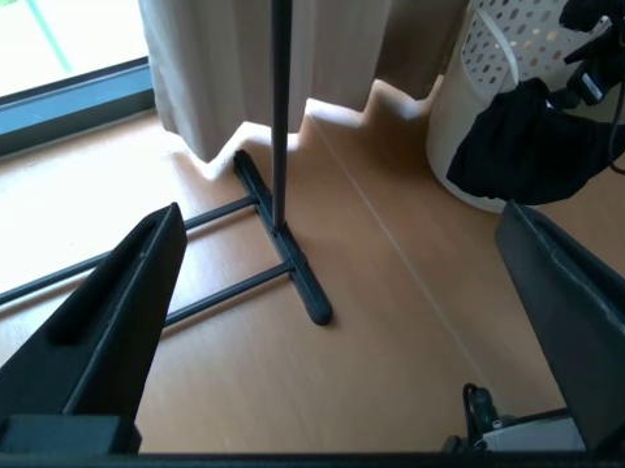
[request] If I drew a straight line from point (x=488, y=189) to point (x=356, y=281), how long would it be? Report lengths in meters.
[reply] 0.287 m.
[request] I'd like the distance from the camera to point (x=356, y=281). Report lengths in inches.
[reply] 31.9 in.
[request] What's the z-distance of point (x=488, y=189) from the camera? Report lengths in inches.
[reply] 27.0 in.
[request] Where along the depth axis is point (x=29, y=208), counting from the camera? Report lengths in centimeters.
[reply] 81.5 cm.
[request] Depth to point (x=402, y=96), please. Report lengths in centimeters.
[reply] 104.5 cm.
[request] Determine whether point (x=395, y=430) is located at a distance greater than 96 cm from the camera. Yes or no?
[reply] No.
